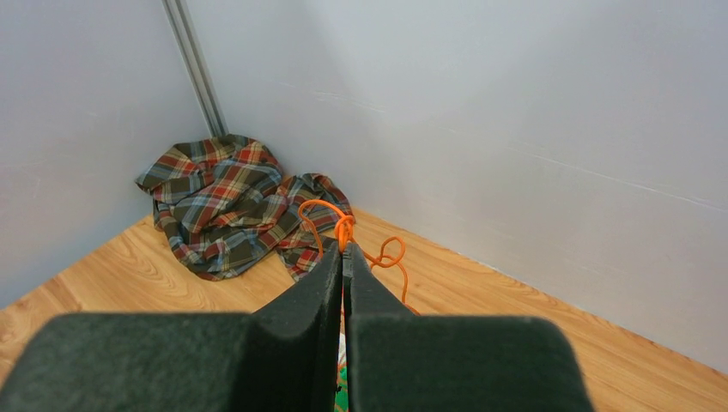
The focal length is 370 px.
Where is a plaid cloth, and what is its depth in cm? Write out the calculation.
Position in the image: (226, 201)
Edge pixels: (190, 270), (272, 156)
Span in pixels = sqrt((272 - 190)^2 + (270 - 156)^2) = 140 px
Actual span: about 28.8 cm
Distance from the camera = focal length * actual span / span in pixels = 370 * 28.8 / 140 = 76.1 cm
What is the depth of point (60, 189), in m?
0.662
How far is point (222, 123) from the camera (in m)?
0.867
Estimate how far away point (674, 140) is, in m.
0.364
